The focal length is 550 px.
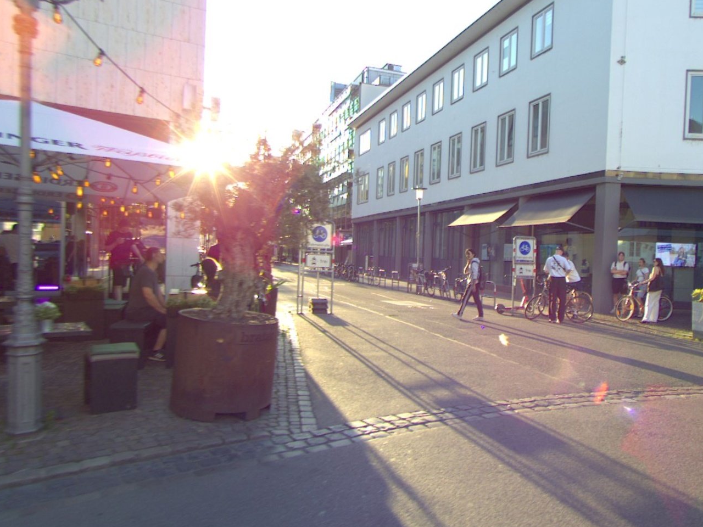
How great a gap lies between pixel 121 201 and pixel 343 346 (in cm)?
398

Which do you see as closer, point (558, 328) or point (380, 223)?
point (558, 328)

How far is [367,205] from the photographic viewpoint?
39.2 meters

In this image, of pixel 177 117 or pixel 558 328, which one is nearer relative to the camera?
pixel 177 117

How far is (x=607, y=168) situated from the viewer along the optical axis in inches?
620

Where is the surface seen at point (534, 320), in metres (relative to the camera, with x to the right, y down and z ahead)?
(4.44, 1.33, 12.89)

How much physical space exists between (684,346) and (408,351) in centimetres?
524

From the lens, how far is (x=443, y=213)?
27.9 metres

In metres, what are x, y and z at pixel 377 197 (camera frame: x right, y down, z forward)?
(1.83, -4.26, 36.88)

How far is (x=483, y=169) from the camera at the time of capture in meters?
23.0

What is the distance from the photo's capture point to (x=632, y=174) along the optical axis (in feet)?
51.6

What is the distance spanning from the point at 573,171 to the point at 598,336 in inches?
328

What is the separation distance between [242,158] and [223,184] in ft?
1.59

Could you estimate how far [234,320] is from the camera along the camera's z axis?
499 cm

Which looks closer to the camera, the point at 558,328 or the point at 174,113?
the point at 174,113

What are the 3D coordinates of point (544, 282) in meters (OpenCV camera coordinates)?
(4.85, 0.46, 13.41)

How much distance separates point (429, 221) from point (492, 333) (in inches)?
741

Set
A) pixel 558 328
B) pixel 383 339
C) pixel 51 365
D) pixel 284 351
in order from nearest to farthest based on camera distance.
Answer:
pixel 51 365, pixel 284 351, pixel 383 339, pixel 558 328

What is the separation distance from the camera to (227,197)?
5.04 metres

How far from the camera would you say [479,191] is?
2330 centimetres

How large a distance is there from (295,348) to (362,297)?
10.6 metres

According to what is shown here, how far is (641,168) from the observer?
51.7 ft

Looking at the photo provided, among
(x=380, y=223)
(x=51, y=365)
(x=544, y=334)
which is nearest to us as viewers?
(x=51, y=365)
